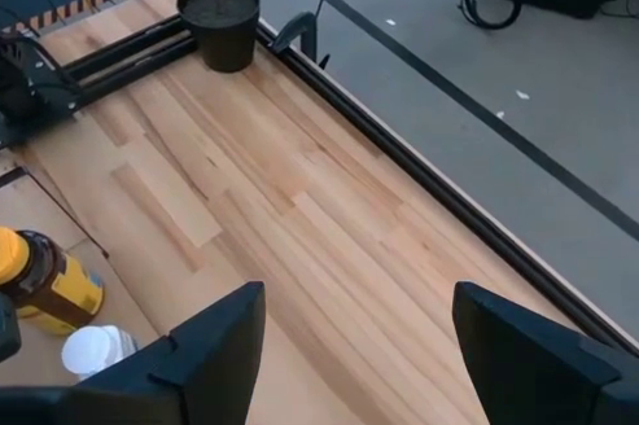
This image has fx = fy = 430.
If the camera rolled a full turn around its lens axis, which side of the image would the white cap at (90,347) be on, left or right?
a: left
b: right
a

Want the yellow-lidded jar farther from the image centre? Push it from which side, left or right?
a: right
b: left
a

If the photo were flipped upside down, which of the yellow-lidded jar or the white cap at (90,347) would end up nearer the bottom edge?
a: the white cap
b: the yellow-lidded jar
b

